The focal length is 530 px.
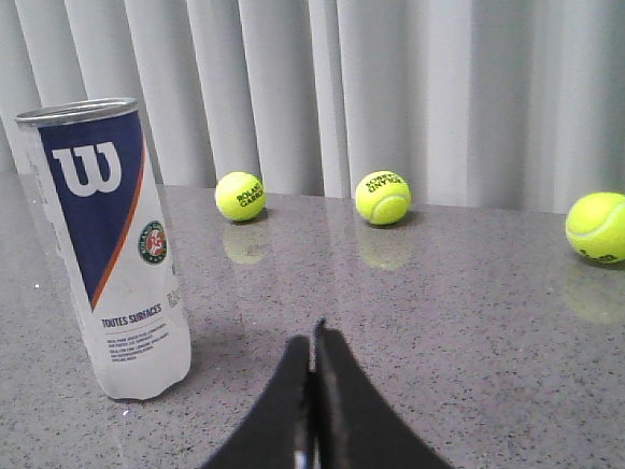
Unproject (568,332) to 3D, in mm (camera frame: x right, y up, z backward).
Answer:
(195, -75, -411)

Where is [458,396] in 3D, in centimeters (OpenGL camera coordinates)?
(9.7, -10.7, -35.7)

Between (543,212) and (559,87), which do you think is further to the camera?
(543,212)

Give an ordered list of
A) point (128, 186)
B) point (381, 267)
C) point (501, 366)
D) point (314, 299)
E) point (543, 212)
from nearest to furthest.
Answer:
point (128, 186), point (501, 366), point (314, 299), point (381, 267), point (543, 212)

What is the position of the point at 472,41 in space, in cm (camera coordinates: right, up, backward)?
(18.5, 22.3, -61.6)

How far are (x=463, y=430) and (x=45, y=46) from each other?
936 millimetres

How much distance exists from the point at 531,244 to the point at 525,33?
0.807 feet

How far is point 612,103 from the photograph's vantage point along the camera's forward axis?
1.937 feet

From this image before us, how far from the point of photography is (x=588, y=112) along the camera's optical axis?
600mm

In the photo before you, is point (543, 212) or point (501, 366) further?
point (543, 212)

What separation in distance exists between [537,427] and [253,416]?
296 mm

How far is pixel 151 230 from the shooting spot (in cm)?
33.9

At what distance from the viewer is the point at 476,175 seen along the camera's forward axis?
68.0cm

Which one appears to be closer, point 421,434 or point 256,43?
point 421,434

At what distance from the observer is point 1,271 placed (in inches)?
25.60

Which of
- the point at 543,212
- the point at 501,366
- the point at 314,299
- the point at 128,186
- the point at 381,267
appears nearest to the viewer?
the point at 128,186

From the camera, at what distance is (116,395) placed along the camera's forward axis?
1.265 feet

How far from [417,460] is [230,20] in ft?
2.599

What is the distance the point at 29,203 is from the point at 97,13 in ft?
1.142

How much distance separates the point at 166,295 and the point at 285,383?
0.948 ft

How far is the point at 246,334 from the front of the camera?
45.7cm

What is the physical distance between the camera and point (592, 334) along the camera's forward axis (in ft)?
1.338

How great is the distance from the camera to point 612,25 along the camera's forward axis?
0.559 metres
